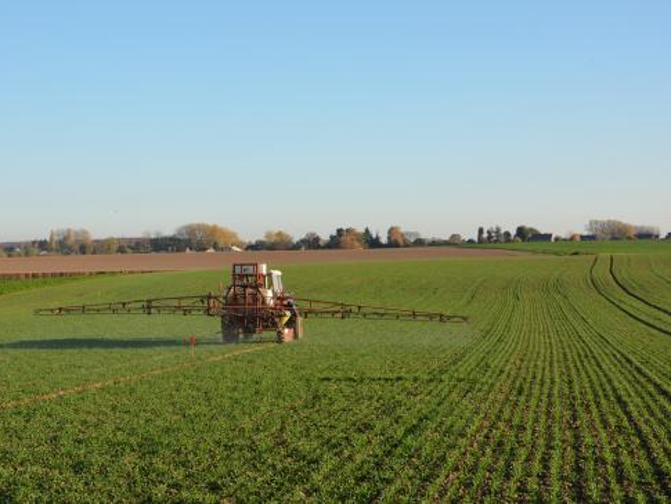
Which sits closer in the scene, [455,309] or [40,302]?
[455,309]

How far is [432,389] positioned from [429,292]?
3928 cm

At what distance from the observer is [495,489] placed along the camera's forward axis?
1218 cm

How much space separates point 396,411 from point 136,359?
11771 millimetres

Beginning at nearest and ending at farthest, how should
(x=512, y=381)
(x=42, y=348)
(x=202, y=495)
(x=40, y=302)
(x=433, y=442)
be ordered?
(x=202, y=495)
(x=433, y=442)
(x=512, y=381)
(x=42, y=348)
(x=40, y=302)

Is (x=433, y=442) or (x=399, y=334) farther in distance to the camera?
(x=399, y=334)

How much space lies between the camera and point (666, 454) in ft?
47.2

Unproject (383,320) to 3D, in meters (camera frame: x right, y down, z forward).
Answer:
(2.42, 3.45, 40.76)

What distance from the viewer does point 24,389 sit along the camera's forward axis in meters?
20.5

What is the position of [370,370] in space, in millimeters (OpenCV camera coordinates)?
(1011, 3483, 23812)

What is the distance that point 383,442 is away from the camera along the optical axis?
14924mm

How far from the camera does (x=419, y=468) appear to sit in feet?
43.4

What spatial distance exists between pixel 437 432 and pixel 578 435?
2664mm

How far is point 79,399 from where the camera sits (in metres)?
19.0

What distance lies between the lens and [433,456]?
13951 millimetres

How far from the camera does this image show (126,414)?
681 inches

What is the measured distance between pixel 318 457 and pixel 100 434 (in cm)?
457

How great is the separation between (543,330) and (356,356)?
42.1 feet

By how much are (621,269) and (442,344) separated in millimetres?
53022

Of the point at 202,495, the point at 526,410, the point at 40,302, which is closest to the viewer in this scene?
the point at 202,495

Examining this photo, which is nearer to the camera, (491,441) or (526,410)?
(491,441)

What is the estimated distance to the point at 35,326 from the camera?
3905cm

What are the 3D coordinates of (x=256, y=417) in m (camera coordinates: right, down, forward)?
(-1.67, 3.50, 16.98)
